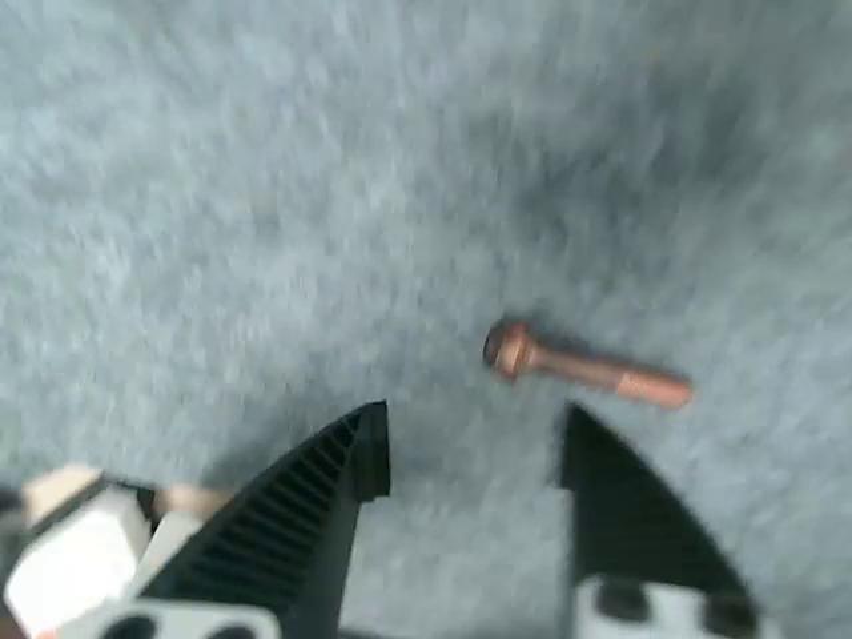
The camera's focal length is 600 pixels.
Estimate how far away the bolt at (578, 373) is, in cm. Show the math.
Real size: about 7.2 cm
Endpoints: (484, 341), (677, 408)
Size in the image = sqrt((677 - 484)^2 + (408 - 341)^2) = 204 px
Depth = focal length * real size / size in the image = 600 * 7.2 / 204 = 21.2 cm
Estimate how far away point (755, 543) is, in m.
0.24
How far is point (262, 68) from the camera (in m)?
0.17
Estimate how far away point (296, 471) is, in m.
0.11
